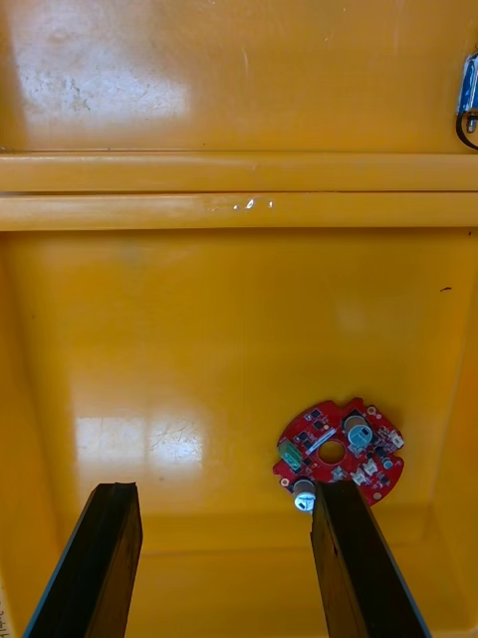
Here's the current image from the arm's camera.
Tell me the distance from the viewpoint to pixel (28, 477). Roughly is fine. about 0.27 m
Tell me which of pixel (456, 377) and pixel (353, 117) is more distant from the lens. pixel (456, 377)
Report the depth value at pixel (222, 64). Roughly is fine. about 0.21 m
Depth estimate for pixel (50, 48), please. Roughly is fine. about 0.21 m
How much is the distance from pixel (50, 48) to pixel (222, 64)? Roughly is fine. about 0.09 m
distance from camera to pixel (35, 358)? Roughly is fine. about 0.26 m
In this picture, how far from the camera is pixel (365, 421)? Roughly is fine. about 0.27 m
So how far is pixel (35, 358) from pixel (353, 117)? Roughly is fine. about 0.25 m
